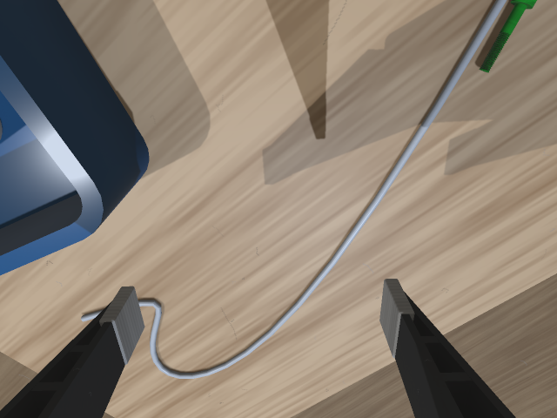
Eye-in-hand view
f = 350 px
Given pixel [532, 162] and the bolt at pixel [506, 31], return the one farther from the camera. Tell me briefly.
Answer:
It would be pixel [532, 162].
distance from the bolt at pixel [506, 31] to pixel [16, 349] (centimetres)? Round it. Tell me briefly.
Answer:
My estimate is 35 centimeters.
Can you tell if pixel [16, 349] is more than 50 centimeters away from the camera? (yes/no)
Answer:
No
